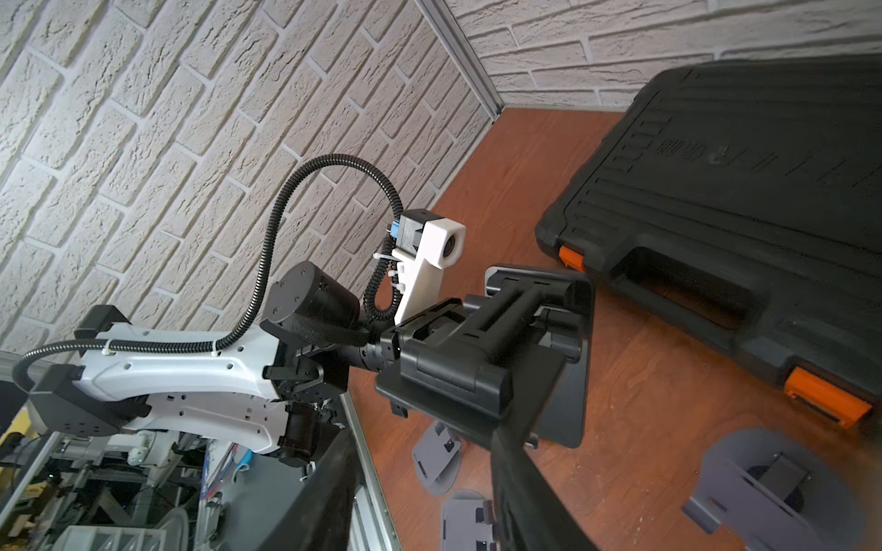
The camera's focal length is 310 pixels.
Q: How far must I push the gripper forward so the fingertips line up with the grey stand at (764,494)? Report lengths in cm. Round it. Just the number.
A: 6
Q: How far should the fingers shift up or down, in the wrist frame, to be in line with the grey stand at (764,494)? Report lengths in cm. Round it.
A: 13 down
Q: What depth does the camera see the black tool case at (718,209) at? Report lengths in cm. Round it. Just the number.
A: 29
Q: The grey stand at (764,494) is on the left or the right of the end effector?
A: right
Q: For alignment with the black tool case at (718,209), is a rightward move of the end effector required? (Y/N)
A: Y
